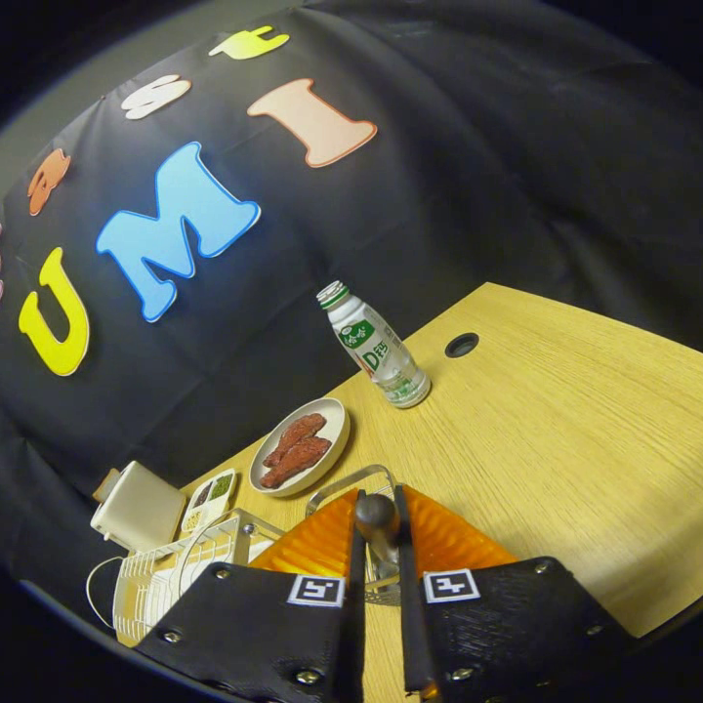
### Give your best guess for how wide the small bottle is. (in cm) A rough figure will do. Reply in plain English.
I'd put it at 6 cm.

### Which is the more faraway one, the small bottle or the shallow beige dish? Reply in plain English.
The shallow beige dish is more distant.

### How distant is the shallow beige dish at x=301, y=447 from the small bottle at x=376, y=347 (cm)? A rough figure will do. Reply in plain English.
Straight line: 21 cm.

